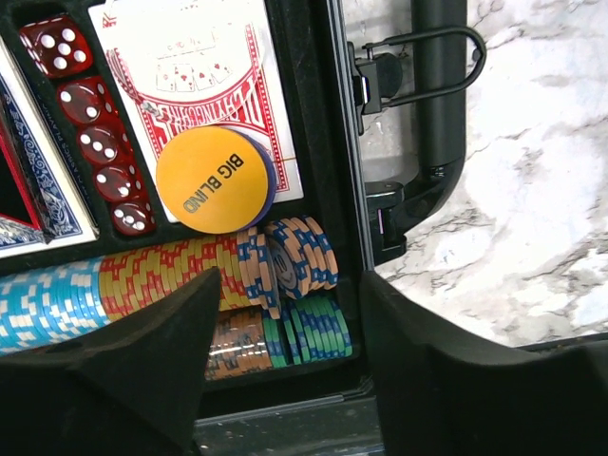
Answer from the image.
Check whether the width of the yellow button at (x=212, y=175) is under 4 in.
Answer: Yes.
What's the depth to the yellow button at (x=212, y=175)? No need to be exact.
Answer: 16 cm.
